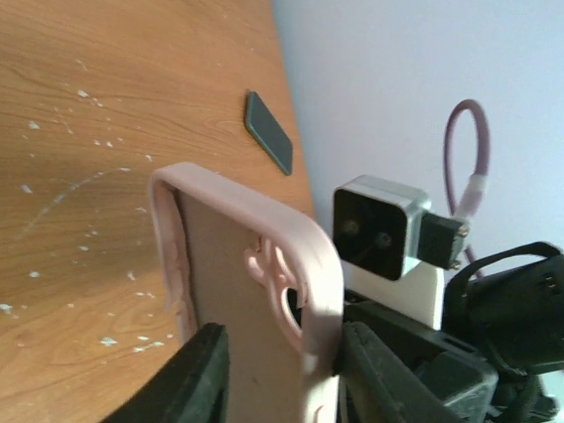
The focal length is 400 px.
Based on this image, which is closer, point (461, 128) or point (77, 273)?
point (77, 273)

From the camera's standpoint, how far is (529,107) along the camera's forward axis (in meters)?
0.640

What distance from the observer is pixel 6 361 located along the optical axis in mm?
225

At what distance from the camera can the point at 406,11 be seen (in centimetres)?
70.7

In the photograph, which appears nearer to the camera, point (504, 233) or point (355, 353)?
point (355, 353)

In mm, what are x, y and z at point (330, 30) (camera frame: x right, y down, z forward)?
(96, -355, 763)

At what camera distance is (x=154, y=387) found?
6.3 cm

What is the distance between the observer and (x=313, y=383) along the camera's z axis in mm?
97

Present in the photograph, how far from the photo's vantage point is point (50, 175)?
0.271 meters

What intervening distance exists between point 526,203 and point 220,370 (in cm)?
70.8

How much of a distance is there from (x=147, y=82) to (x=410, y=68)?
0.509 metres

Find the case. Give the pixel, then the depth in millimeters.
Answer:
(251,291), 114 millimeters

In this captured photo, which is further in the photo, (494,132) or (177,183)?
(494,132)

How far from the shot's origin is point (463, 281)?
24.2cm

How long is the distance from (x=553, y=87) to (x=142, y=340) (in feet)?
2.287

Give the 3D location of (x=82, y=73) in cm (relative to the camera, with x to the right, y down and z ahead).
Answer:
(-16.1, -11.2, 31.2)

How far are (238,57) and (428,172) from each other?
38.8 centimetres

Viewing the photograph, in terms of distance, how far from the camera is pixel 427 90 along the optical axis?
0.701 meters
